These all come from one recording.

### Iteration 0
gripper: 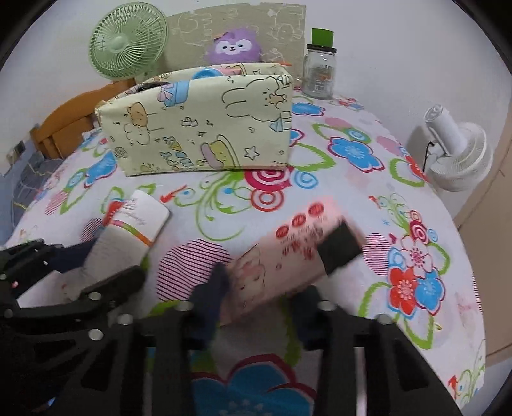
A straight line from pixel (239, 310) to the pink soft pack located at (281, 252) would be 39 millimetres long.

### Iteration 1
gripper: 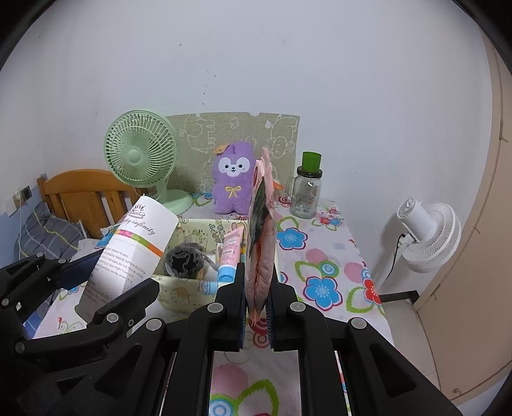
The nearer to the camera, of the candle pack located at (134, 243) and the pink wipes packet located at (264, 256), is the pink wipes packet.
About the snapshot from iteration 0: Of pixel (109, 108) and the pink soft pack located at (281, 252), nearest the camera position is the pink soft pack located at (281, 252).
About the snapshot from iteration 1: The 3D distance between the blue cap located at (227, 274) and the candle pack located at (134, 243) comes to 156 millimetres.
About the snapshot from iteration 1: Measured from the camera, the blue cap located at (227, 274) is 256 millimetres away.
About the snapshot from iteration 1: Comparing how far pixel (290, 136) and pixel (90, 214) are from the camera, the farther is pixel (90, 214).
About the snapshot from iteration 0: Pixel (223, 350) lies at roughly 96 millimetres from the camera.
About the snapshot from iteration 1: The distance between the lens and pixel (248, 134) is 588 millimetres.
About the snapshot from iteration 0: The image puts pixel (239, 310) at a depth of 99 millimetres.
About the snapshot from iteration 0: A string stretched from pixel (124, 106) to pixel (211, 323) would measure 186 millimetres.
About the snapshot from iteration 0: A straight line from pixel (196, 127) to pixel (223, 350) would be 171 millimetres long.
